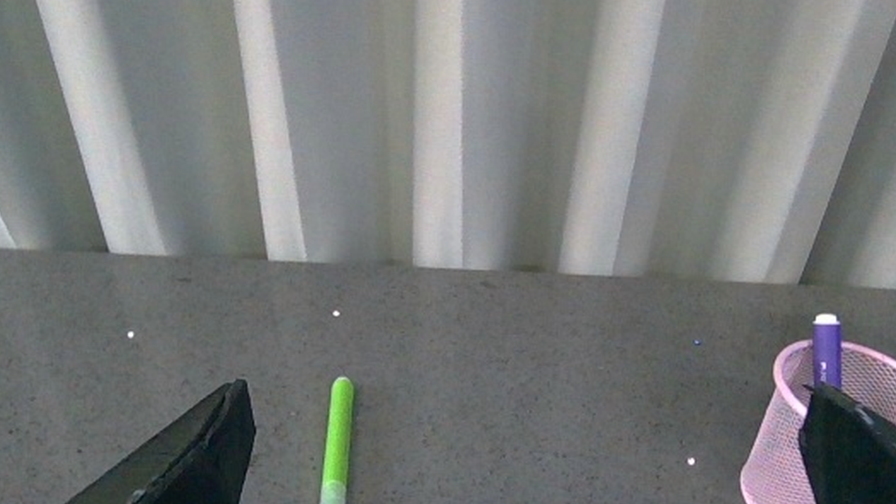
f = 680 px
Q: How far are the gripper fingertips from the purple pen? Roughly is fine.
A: That's about 37cm.
